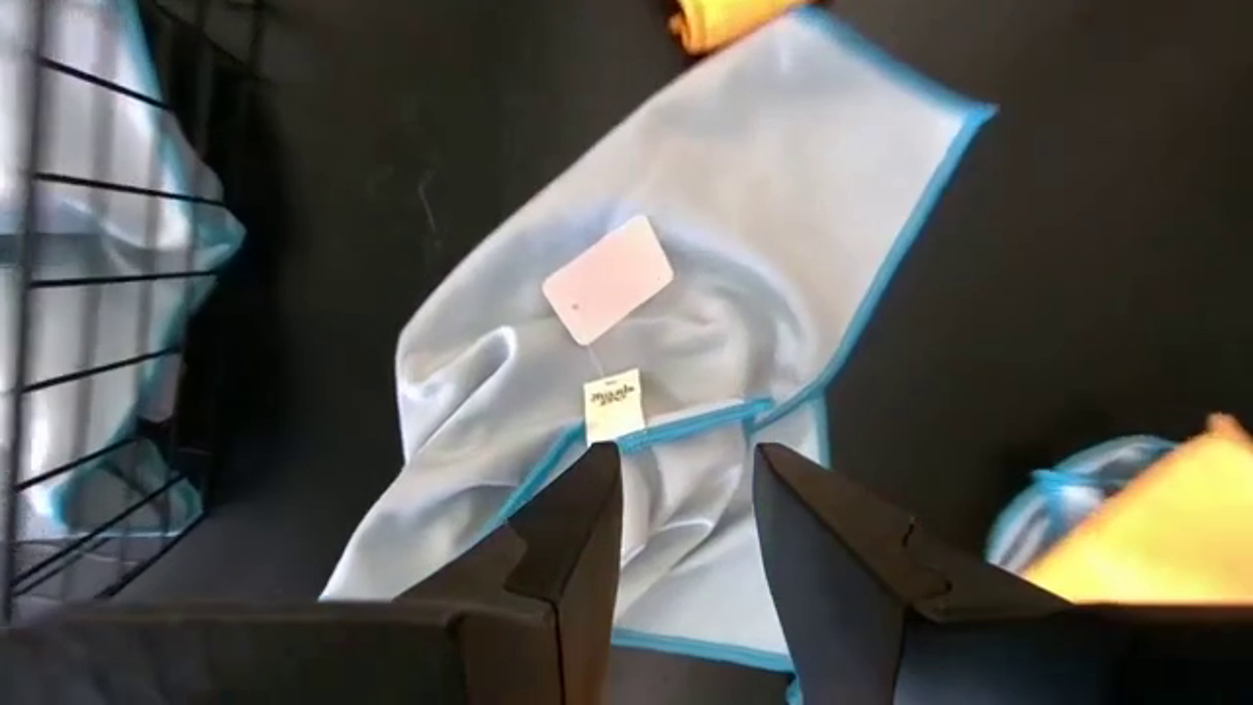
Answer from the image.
For a two-finger grasp, how wide is the white label near column 611, row 394?
A. 0.025 m B. 0.014 m C. 0.005 m D. 0.008 m
A

Find the depth of the cloth near column 780, row 163.
A. 0.264 m B. 0.499 m C. 0.140 m D. 0.942 m
A

how far away is the orange towel near column 1160, row 551 from the camera in this shot
A. 0.339 m B. 0.233 m
B

